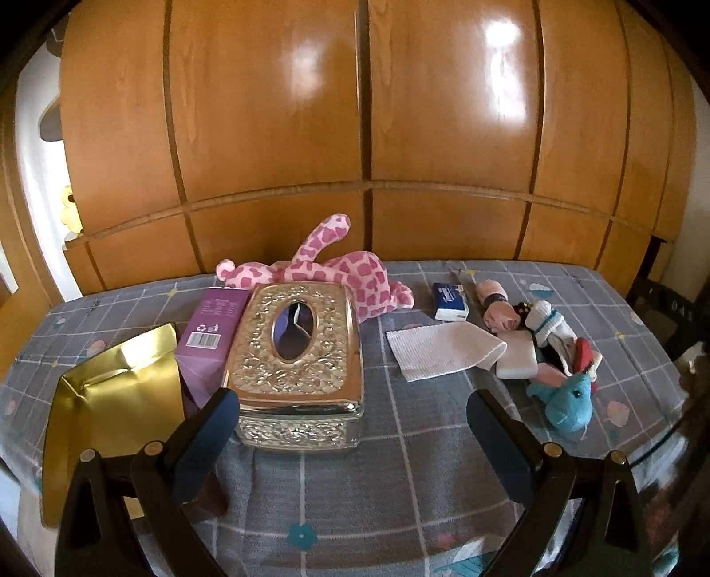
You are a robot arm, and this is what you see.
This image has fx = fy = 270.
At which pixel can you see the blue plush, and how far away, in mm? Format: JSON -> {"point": [566, 400], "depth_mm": 226}
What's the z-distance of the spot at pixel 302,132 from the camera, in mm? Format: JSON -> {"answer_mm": 410}
